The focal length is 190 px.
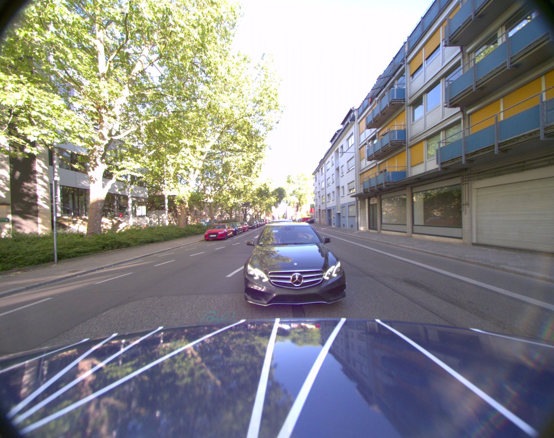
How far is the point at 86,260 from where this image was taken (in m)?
8.67

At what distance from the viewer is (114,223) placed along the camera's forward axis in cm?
1937

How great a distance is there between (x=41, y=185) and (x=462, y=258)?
24.7m

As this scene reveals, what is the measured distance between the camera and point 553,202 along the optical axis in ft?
20.5

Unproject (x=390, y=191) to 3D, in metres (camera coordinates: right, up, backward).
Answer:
(8.63, 2.24, -14.93)

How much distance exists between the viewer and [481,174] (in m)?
8.34

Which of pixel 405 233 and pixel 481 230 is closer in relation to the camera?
pixel 481 230

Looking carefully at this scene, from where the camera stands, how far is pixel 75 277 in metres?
6.42

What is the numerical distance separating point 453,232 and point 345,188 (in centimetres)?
1646

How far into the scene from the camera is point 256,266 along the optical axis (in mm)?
3588

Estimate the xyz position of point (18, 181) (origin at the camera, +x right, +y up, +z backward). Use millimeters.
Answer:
(-16728, 2542, -12541)

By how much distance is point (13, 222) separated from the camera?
481 inches

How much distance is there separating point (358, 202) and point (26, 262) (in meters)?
23.0

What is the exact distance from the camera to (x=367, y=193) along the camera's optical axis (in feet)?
54.7

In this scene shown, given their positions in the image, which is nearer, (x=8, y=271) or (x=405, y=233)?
(x=8, y=271)

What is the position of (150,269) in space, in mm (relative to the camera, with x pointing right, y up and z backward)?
(-4772, -1817, -7291)

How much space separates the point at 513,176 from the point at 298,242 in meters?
8.71

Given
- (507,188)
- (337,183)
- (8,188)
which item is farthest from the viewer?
(337,183)

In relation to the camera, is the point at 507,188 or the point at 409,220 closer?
the point at 507,188

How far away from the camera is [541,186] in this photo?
6.52 metres

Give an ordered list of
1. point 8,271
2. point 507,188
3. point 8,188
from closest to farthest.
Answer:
point 8,271, point 507,188, point 8,188

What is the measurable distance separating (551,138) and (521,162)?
2.24 m

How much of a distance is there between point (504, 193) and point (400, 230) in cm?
698
